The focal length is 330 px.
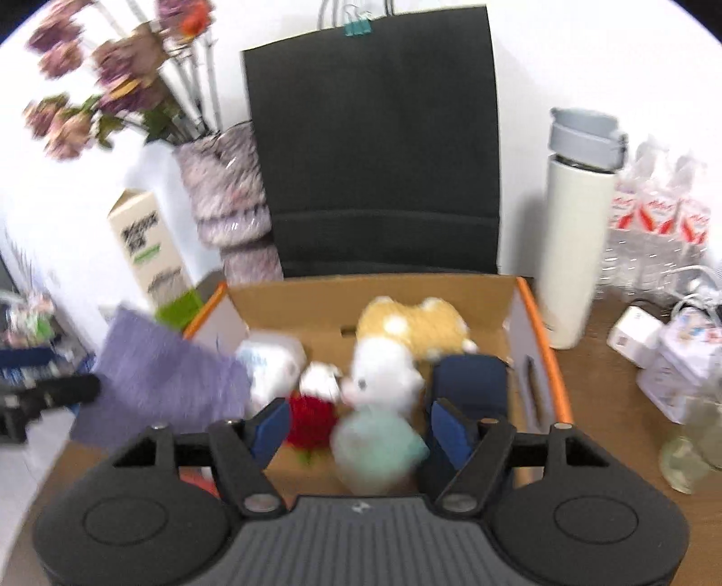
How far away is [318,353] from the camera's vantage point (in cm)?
35.4

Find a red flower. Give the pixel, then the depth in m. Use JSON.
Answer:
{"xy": [312, 421], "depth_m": 0.260}

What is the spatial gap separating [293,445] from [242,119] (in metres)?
0.379

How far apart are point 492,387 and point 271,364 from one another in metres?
0.189

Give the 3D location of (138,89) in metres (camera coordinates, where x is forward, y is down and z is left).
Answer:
(0.206, -0.228, 0.214)

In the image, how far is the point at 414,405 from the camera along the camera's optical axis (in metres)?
0.255

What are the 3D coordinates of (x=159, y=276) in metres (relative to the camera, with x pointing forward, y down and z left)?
(0.380, -0.065, 0.266)

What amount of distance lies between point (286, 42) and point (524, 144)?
0.281m

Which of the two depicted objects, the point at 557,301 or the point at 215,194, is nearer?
the point at 557,301

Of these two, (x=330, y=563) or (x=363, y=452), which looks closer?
(x=330, y=563)

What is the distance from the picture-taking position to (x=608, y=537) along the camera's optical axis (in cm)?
3.7

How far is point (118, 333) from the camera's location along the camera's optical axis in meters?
0.148

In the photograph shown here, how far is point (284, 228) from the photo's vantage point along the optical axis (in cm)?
36.6

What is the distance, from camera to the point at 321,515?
0.173 ft

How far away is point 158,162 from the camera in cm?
48.3

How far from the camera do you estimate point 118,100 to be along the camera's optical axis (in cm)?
20.4

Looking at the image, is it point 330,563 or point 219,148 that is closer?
point 330,563

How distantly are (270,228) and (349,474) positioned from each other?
1.020 feet
